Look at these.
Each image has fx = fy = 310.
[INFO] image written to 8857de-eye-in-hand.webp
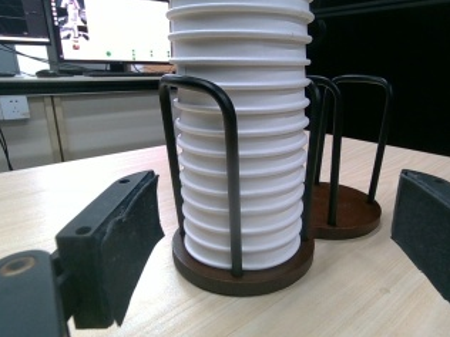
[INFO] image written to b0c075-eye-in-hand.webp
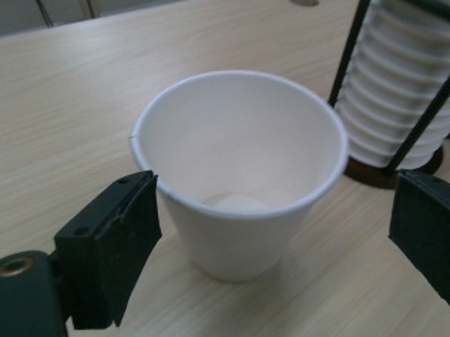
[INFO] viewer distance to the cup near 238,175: 19.6 centimeters.
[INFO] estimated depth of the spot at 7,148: 24.5 centimeters.
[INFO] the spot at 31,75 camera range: 31.0 centimeters.
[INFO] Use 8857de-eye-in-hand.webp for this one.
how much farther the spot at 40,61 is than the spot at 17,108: 35.8 centimeters.
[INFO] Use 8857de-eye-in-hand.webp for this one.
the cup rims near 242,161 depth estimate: 17.5 centimeters.
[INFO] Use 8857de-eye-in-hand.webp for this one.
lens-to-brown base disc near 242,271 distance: 19.3 centimeters.
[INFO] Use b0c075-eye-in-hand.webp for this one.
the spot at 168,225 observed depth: 20.4 centimeters.
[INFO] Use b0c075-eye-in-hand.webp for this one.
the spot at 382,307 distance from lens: 17.1 centimeters.
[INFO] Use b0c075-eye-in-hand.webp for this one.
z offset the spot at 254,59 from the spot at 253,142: 17.4 centimeters.
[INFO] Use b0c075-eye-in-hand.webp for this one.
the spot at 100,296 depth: 6.6 centimeters.
